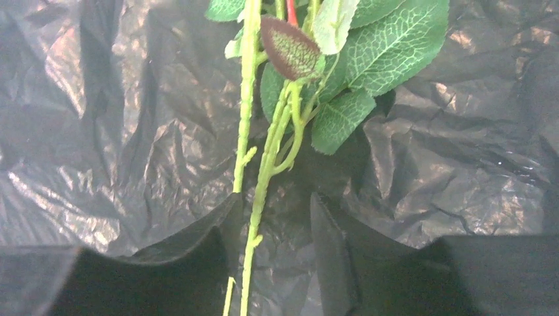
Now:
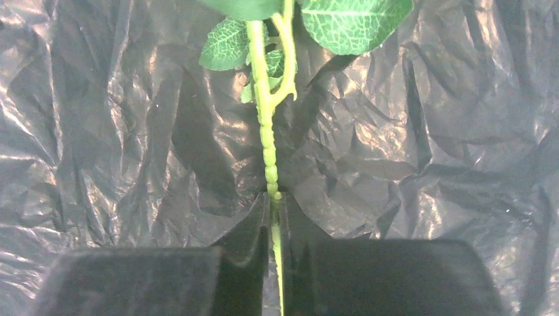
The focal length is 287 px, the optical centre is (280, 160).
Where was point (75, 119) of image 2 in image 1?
[94, 77]
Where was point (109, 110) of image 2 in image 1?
[115, 68]
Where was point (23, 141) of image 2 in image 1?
[62, 99]
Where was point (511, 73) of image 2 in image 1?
out of view
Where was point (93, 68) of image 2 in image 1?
[105, 33]
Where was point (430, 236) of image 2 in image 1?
[408, 191]
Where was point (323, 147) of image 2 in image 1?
hidden
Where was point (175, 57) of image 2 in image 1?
[160, 18]
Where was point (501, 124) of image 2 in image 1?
[468, 57]
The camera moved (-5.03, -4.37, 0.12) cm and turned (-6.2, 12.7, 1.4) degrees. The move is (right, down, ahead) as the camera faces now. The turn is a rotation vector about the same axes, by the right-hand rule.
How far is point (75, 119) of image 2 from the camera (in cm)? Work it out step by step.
Match in image 1: (94, 77)
Lens distortion: small
Corrected for the turn = (94, 77) rotated by (6.2, -12.7, -1.4) degrees = (-28, 27)
Disparity in x = -28 - 75 = -103 px
Pixels from centre = -28 - 280 = -308 px
Depth = (focal length * move right - pixels from centre * move ahead) / disparity = (287 * (-5.03) - (-308) * 0.12) / (-103) = (-1443.61 - (-36.96)) / (-103) = -1406.65 / (-103) = 13.7 cm
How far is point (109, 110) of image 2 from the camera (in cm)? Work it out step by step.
Match in image 1: (115, 68)
Lens distortion: small
Corrected for the turn = (115, 68) rotated by (6.2, -12.7, -1.4) degrees = (1, 17)
Disparity in x = 1 - 109 = -108 px
Pixels from centre = 1 - 280 = -279 px
Depth = (focal length * move right - pixels from centre * move ahead) / disparity = (287 * (-5.03) - (-279) * 0.12) / (-108) = (-1443.61 - (-33.48)) / (-108) = -1410.13 / (-108) = 13.1 cm
